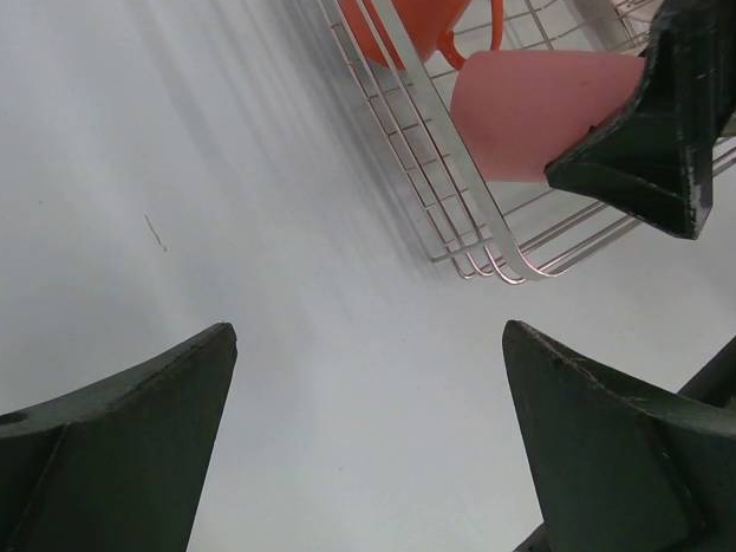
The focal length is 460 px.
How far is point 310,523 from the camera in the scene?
28.6 cm

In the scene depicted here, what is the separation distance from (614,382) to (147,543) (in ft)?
0.328

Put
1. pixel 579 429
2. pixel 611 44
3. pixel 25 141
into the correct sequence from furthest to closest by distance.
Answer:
1. pixel 611 44
2. pixel 25 141
3. pixel 579 429

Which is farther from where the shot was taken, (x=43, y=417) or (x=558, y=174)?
(x=558, y=174)

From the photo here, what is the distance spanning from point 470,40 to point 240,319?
31.2 cm

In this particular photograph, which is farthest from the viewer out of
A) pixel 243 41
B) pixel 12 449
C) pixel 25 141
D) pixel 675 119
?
pixel 243 41

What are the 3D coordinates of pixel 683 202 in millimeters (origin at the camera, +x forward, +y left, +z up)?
(193, -134, 31)

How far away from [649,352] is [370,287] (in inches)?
10.76

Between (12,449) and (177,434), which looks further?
(177,434)

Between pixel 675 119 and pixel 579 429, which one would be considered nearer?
pixel 579 429

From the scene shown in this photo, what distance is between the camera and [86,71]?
11.48 inches

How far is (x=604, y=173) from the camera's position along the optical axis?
8.55 inches

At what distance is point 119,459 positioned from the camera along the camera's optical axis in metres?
0.083

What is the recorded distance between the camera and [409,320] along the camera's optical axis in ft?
1.101

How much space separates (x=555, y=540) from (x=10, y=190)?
0.315m

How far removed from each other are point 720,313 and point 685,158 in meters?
0.382

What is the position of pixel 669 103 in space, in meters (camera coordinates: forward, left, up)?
(0.162, -0.107, 0.061)

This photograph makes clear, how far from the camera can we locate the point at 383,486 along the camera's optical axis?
1.003ft

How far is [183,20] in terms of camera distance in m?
0.320

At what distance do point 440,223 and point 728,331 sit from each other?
1.100 feet

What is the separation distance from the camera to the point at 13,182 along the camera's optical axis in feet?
0.873

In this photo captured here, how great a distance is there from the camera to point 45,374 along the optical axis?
253 mm

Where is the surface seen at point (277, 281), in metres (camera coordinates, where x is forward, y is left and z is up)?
(0.308, 0.060, -0.004)
